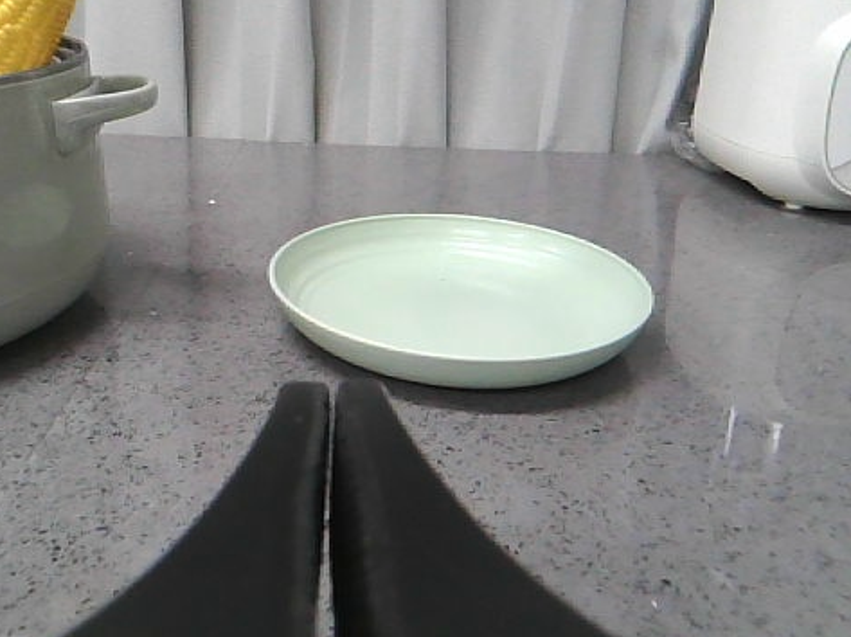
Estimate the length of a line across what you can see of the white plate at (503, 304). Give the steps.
Actual span ≈ 18.4 cm
Edges: (271, 282), (647, 319)
Span in the image = √((647 - 271)² + (319 - 282)²) = 378 px
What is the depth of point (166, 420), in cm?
37.9
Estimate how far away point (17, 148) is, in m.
0.388
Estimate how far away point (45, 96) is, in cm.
40.1
